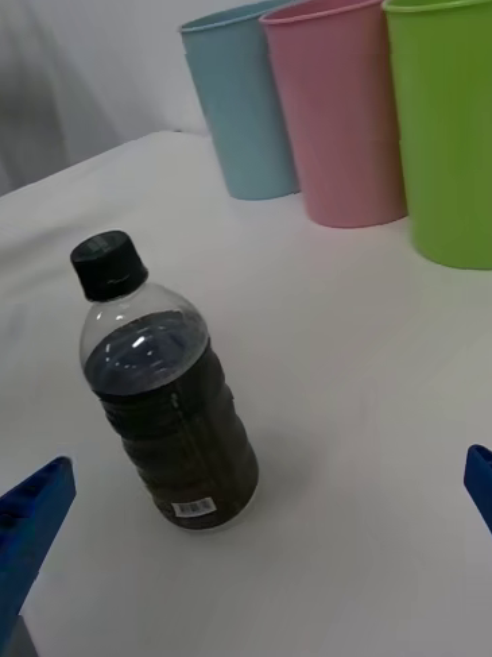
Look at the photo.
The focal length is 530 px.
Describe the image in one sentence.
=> A plastic bottle with a dark label and black cap stands on a white surface between two blue gripper tips, with blue, pink and green bins behind it.
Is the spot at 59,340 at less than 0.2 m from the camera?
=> No.
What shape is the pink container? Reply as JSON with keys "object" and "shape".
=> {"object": "pink container", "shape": "round, tapering toward the base"}
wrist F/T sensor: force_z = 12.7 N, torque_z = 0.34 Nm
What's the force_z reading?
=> 12.7 N
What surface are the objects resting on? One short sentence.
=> They're on a plain white surface.
